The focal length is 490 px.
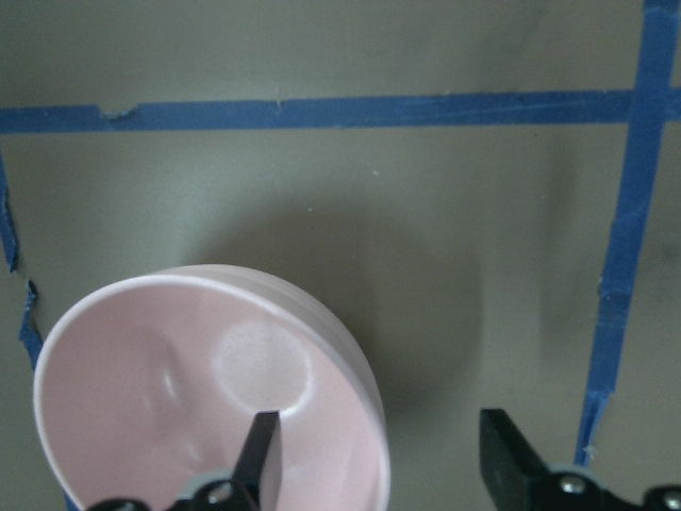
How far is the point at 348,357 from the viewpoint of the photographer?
162 millimetres

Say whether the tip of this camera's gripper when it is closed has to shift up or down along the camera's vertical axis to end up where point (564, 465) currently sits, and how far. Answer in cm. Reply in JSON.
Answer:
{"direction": "down", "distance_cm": 2.5}

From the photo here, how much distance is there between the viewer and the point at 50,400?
0.540ft

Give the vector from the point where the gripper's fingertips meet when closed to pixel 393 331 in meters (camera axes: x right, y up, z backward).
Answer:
(0.008, 0.029, -0.032)

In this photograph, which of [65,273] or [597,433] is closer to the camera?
[597,433]

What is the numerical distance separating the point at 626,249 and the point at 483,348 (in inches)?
2.36

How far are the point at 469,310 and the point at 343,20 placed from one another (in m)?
0.11

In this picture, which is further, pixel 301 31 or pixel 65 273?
pixel 65 273

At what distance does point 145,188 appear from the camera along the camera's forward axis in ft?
0.63

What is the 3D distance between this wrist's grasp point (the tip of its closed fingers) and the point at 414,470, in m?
0.06

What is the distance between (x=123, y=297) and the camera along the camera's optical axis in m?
0.17

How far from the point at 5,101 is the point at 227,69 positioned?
95mm

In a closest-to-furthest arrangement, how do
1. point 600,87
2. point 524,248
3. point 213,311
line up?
point 600,87
point 524,248
point 213,311

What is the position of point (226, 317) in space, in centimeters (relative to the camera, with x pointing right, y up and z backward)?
(-4.7, -2.4, -20.0)

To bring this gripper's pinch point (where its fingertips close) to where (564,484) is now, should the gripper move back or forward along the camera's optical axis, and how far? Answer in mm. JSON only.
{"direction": "back", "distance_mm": 53}

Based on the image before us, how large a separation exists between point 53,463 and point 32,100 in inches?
5.30

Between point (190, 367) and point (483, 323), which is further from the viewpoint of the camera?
point (190, 367)

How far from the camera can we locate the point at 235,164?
0.18m

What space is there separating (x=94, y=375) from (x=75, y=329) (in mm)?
24

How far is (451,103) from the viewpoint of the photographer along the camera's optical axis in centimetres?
16.2

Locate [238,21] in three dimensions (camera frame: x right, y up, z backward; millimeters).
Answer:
(-35, 79, -166)

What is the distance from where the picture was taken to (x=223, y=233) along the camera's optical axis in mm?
193

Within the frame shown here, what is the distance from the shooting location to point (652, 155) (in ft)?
0.51

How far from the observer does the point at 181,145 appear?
0.605ft

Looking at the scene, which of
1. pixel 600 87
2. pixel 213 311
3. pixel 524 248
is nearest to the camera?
pixel 600 87

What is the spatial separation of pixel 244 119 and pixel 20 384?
177 mm

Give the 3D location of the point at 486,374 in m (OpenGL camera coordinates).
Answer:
(0.056, -0.045, -0.190)
